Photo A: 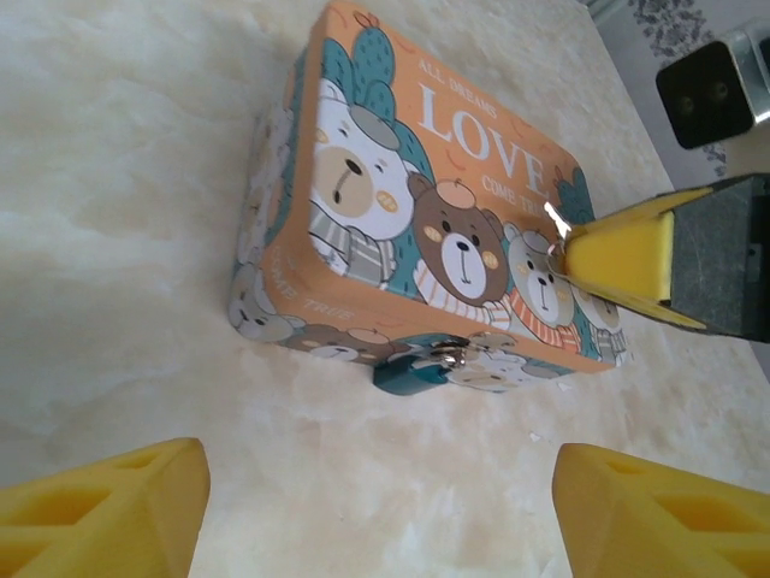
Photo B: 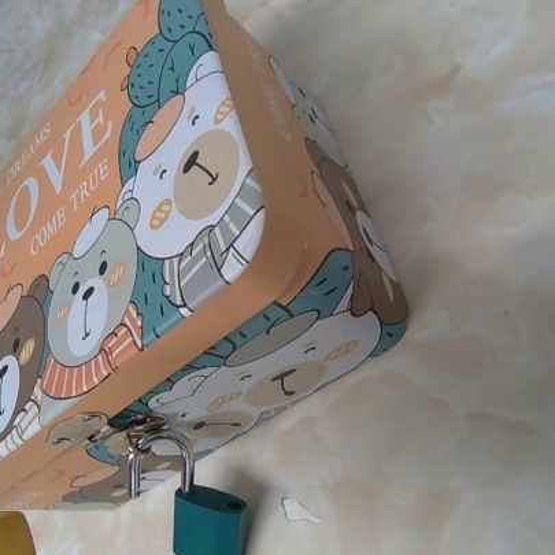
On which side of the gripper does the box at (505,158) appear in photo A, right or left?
right
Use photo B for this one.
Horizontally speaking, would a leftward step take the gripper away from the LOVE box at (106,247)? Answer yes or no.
no
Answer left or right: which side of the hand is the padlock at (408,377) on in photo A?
right
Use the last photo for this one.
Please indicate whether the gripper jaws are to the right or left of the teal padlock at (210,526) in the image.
right
